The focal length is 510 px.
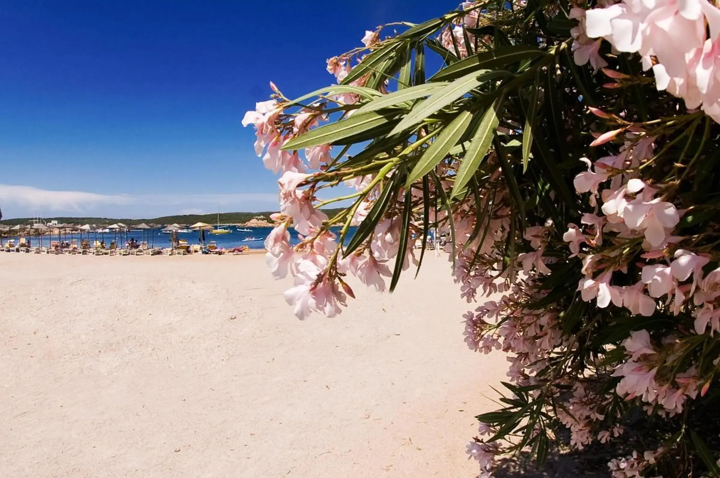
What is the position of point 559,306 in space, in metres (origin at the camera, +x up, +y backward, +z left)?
(-0.22, -1.63, -0.65)

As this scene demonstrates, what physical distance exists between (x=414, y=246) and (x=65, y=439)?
13.5ft

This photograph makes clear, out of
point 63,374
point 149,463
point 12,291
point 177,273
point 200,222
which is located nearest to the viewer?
point 149,463

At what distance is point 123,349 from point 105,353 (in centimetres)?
19

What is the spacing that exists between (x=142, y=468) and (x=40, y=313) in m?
4.34

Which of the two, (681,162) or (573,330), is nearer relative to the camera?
(681,162)

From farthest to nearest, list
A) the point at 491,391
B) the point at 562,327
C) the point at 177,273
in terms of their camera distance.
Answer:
the point at 177,273, the point at 491,391, the point at 562,327

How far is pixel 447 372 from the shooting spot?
4873 millimetres

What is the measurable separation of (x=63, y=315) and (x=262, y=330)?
272cm

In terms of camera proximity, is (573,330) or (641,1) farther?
(573,330)

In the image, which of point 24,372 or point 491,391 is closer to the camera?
point 491,391

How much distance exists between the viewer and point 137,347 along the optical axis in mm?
5918

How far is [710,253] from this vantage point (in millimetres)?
791

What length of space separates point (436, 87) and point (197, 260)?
20296 mm

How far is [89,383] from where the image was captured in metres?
5.11

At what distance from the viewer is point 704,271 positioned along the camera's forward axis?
34.7 inches

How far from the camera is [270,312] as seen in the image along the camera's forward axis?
23.0 ft

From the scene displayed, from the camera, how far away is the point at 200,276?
11.5 meters

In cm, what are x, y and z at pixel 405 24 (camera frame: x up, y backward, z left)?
(68, -162, -15)

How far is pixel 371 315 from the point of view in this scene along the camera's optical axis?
682 cm

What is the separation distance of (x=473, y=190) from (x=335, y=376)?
415 centimetres

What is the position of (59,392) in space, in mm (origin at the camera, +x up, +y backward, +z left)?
(-1477, -4900, 2882)

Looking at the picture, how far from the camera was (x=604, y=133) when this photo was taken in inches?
34.2
